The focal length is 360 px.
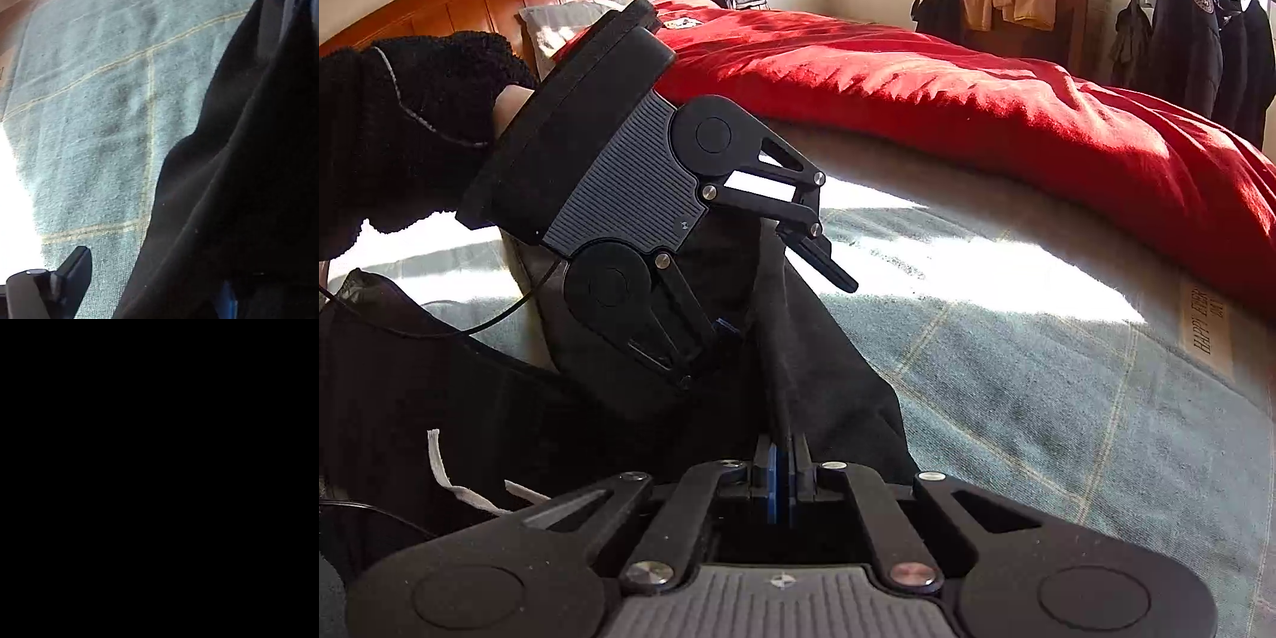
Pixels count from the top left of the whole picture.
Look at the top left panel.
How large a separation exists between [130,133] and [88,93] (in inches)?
2.99

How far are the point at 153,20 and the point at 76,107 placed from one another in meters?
0.108

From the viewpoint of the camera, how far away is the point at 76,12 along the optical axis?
40.0 cm

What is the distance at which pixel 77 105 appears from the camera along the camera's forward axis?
0.318m

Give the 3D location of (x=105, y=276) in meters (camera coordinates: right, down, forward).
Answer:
(-0.035, 0.075, 0.222)

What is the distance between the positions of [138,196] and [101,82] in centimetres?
12.8

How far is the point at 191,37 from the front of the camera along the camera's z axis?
284 mm

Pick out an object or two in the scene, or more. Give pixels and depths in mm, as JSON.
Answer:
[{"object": "blue-green bed cover", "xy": [105, 75], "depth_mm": 318}]

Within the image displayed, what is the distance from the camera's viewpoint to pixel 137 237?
0.732 ft

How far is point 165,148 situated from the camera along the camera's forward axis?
24.5cm

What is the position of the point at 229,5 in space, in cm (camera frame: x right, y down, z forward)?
(5.9, -12.9, 28.0)

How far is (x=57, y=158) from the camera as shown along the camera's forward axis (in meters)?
0.299

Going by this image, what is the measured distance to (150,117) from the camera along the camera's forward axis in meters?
0.267

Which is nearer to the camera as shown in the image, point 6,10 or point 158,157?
point 158,157

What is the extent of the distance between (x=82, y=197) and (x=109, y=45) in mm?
158

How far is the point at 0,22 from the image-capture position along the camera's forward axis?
54.5 cm

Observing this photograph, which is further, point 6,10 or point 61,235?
point 6,10

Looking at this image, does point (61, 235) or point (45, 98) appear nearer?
point (61, 235)
